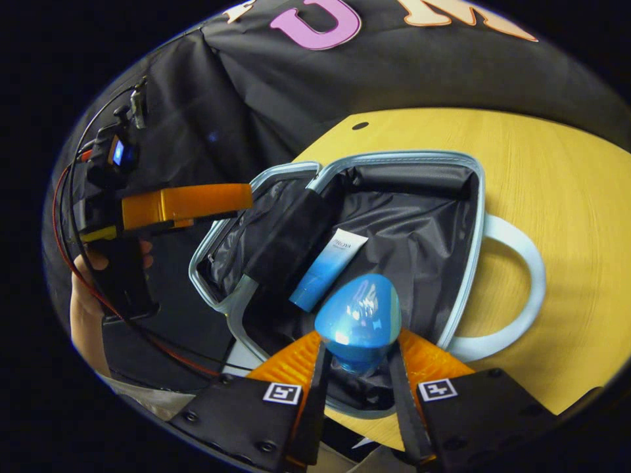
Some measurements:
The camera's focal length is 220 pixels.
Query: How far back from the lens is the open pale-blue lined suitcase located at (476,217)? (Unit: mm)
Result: ~156 mm.
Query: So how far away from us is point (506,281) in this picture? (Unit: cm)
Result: ~16.1 cm.
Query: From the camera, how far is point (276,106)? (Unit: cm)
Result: ~71.2 cm.
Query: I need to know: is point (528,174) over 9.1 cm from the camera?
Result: Yes.
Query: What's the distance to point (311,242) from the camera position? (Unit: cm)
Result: ~30.1 cm.
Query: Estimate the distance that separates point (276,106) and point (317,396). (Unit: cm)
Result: ~96.0 cm.
